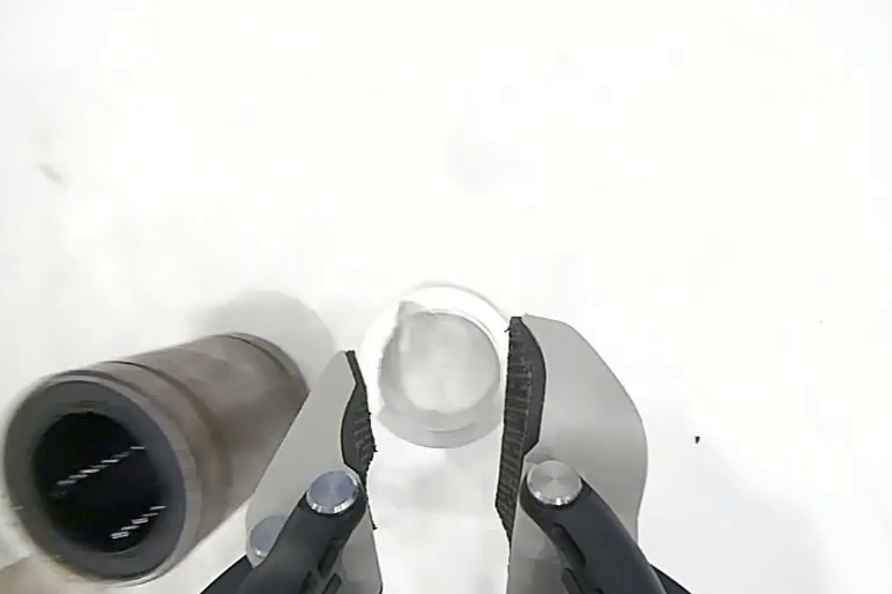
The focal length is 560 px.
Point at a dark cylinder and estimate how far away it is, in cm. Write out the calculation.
Pixel: (172, 420)
Opposite edges: (135, 356), (185, 555)
Span in pixels = sqrt((185 - 135)^2 + (555 - 356)^2) = 205 px
Physical span: about 4.8 cm
Depth = focal length * physical span / span in pixels = 560 * 4.8 / 205 = 13.1 cm
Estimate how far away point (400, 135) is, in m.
0.173
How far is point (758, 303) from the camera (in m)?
0.172
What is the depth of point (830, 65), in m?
0.158
